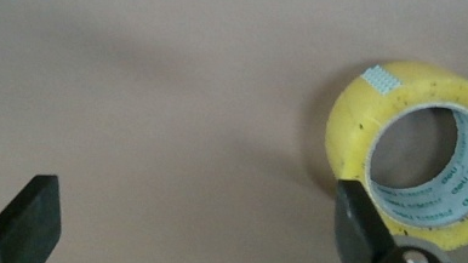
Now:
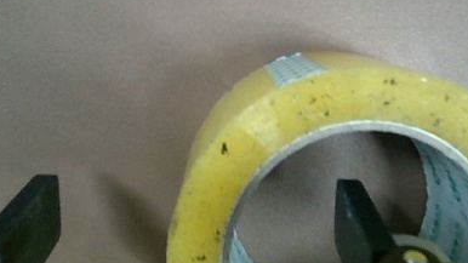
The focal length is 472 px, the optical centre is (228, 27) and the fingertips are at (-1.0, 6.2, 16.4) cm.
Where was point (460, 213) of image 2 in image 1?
out of view
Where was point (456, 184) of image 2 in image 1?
out of view
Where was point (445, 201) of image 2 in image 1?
[467, 131]
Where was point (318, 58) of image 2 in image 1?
[393, 71]
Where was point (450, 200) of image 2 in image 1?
out of view
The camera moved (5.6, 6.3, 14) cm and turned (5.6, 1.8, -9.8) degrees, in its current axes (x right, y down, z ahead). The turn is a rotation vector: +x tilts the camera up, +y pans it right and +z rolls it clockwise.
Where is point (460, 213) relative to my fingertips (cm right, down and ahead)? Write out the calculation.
Same point in image 1: out of view, so can't triangulate
Estimated depth ≈ 14.9 cm
Right of the camera = (x − centre x) × depth ÷ focal length = (460 − 228) × 14.9 ÷ 472 = 7.3 cm
Down from the camera = (y − centre y) × depth ÷ focal length = (213 − 27) × 14.9 ÷ 472 = 5.9 cm
Offset = (right, down, depth) − fingertips = (7.3, 5.9, 14.9) − (-1.0, 6.2, 16.4) = (8.3, -0.3, -1.5) cm
Between the fingers? no
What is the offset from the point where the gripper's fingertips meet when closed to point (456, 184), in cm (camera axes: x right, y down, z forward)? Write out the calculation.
Same point in image 1: out of view, so can't triangulate
Estimated depth ≈ 14.6 cm
Right of the camera = (x − centre x) × depth ÷ focal length = (456 − 228) × 14.6 ÷ 472 = 7.1 cm
Down from the camera = (y − centre y) × depth ÷ focal length = (184 − 27) × 14.6 ÷ 472 = 4.9 cm
Offset = (right, down, depth) − fingertips = (7.1, 4.9, 14.6) − (-1.0, 6.2, 16.4) = (8.1, -1.3, -1.8) cm
Between the fingers? no
